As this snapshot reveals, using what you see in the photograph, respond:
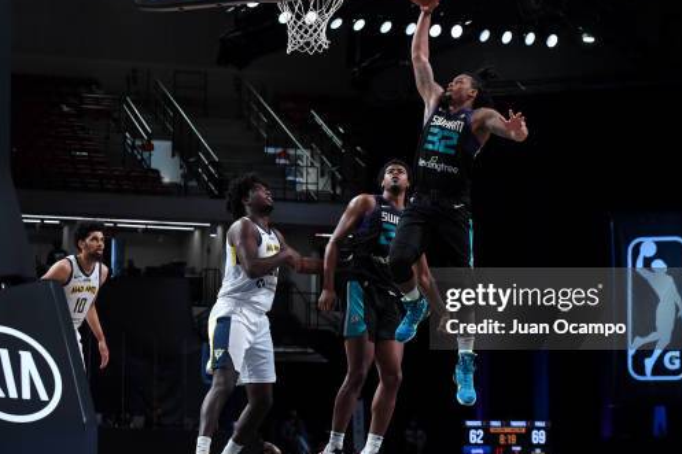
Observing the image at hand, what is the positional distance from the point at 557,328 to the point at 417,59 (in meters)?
12.3

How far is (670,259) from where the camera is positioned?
19846 millimetres

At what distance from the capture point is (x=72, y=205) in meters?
22.9

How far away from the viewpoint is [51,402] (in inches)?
244

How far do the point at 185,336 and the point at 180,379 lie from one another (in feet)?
5.48

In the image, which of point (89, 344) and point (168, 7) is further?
point (89, 344)

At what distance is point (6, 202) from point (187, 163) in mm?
18119

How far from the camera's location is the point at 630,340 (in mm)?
19769

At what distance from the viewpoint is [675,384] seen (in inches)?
775

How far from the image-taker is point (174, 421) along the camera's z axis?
57.1 feet

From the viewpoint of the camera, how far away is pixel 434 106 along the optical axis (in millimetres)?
8543

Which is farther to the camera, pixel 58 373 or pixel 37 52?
pixel 37 52

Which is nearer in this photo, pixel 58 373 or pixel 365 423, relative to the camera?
pixel 58 373

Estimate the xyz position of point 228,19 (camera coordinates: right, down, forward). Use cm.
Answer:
(-236, -435, 2738)

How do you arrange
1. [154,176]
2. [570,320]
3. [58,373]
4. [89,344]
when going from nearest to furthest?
[58,373]
[89,344]
[570,320]
[154,176]

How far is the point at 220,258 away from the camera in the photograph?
84.3 feet

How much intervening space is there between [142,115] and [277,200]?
3.56 meters

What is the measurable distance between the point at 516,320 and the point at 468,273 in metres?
11.6

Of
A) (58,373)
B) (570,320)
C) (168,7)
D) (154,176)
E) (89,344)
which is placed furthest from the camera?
(154,176)

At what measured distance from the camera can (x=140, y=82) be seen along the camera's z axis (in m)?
27.0

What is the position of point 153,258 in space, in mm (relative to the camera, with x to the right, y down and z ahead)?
(-3921, 658, 27281)

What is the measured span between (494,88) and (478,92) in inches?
457

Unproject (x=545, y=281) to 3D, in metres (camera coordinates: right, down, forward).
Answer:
(3.19, 0.86, 20.37)
